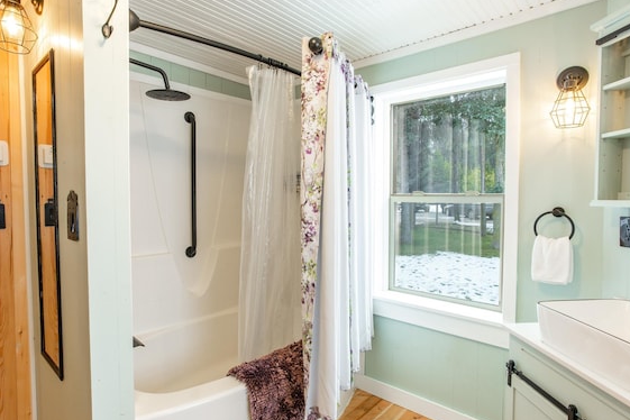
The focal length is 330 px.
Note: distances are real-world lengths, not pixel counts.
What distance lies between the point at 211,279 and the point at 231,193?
70 cm

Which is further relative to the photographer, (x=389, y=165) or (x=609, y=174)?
(x=389, y=165)

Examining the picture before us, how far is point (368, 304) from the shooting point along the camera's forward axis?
7.09 feet

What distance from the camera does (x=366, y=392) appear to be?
241 centimetres

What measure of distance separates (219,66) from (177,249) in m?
1.42

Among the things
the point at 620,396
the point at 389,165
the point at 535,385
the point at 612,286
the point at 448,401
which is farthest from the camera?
the point at 389,165

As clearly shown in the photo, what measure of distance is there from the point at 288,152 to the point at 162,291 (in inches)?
52.6

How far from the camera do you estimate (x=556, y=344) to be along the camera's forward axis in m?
1.17

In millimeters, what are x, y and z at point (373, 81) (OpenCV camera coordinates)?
(419, -918, 2369)

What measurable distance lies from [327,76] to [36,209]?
150 centimetres

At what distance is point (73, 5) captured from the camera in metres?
1.04

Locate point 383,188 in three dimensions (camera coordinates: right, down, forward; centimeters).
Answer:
(51, -16, 245)

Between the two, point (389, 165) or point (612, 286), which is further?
point (389, 165)

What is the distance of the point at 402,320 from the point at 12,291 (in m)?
2.22

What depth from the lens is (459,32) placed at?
1957mm

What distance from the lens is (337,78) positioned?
63.1 inches

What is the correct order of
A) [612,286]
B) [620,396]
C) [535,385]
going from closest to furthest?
[620,396], [535,385], [612,286]

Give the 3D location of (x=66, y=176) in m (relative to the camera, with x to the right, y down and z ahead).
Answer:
(-0.86, -0.11, 1.16)

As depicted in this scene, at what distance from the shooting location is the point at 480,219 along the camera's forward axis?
2088 mm

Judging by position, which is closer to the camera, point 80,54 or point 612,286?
point 80,54

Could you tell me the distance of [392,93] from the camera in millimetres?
2311

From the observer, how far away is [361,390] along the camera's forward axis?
8.00ft

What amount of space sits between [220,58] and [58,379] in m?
2.09
